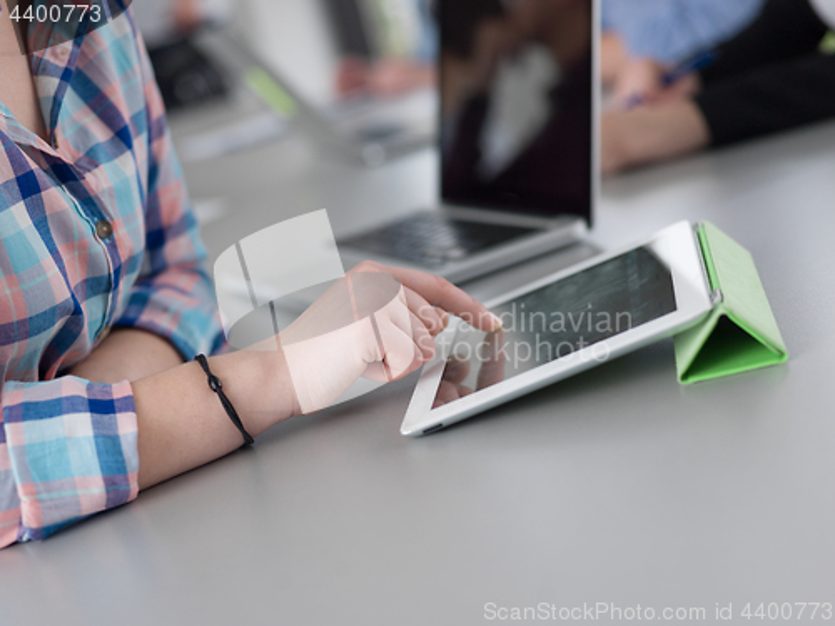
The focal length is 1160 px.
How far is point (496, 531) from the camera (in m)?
0.637
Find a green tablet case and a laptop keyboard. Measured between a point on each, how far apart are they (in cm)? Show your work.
Green tablet case: pixel (730, 316), depth ≈ 69.1 cm
Laptop keyboard: pixel (435, 239), depth ≈ 110.8 cm
Gap in the image plane ≈ 18.5 cm
Depth gap = 110.8 - 69.1 = 41.7 cm
Total distance = √(gap in the image plane² + depth gap²) = √(18.5² + 41.7²) = 45.6 cm
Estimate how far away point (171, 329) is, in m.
0.922
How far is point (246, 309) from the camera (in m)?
0.810
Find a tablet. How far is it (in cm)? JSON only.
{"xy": [565, 329], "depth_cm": 76.1}
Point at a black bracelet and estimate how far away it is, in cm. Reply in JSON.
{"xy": [224, 399], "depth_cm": 76.3}
